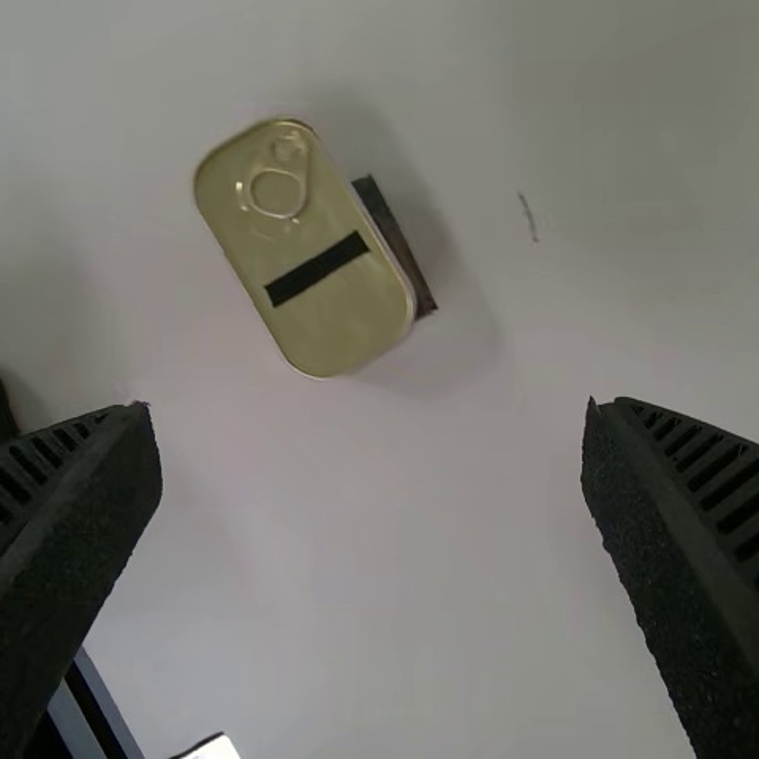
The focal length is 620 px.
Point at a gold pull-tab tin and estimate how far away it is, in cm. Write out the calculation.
Pixel: (321, 275)
Edge pixels: (238, 137), (370, 358)
Apparent size = √((370 - 238)² + (358 - 137)²) = 257 px
Real size ≈ 9.8 cm
Depth = focal length × real size / apparent size = 620 × 9.8 / 257 = 23.6 cm
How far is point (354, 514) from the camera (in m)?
0.288
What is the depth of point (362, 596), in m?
0.287
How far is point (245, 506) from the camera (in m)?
0.289
